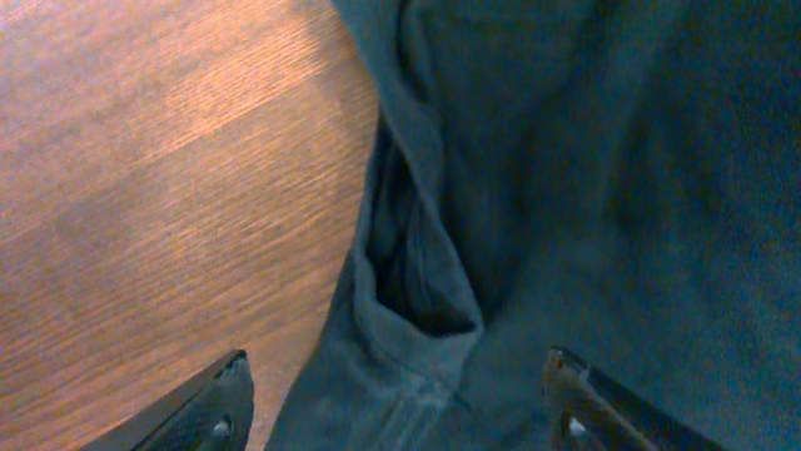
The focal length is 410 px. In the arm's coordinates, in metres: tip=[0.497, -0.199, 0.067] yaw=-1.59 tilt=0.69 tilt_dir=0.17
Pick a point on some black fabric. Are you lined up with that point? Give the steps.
Black fabric: at (580, 218)
Where the gripper would land if it went straight down: (423, 350)
Error right in the image ≈ 0.062 m
Error up in the image ≈ 0.050 m
Image right, in the arm's axes = (cos(yaw), sin(yaw)) = (cos(-1.59), sin(-1.59)) = (-0.019, -1.000)
Image up, in the arm's axes = (-sin(yaw), cos(yaw)) = (1.000, -0.019)
Move = error right × image right + error up × image up = 0.062 × (-0.019, -1.000) + 0.050 × (1.000, -0.019) = (0.049, -0.063) m
New position = tip + move = (0.497, -0.199) + (0.049, -0.063) = (0.546, -0.262) m
Length of the move = √(0.049² + (-0.063)²) = 0.080 m
Lined up (within 0.02 m)? 0.080 ≥ 0.02, so no
